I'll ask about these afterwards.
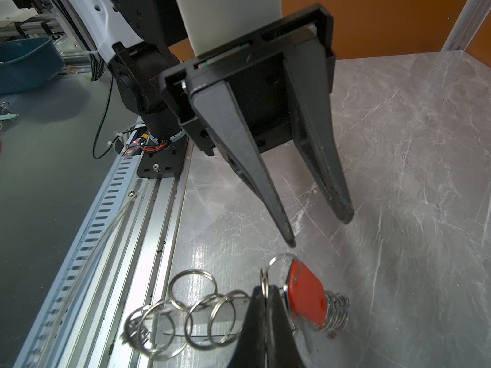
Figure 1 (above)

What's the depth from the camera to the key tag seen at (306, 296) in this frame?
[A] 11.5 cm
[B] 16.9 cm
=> [A]
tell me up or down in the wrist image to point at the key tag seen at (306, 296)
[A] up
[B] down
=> [B]
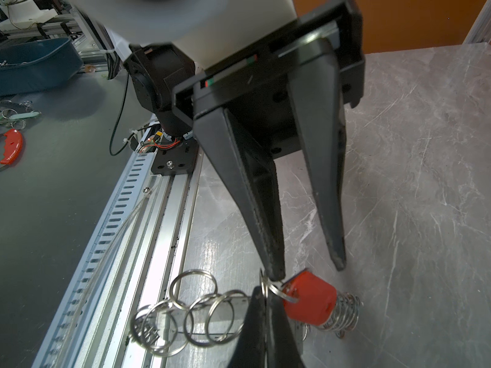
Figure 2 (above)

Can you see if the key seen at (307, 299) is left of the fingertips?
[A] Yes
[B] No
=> [B]
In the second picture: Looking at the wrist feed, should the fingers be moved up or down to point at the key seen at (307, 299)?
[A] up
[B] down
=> [B]
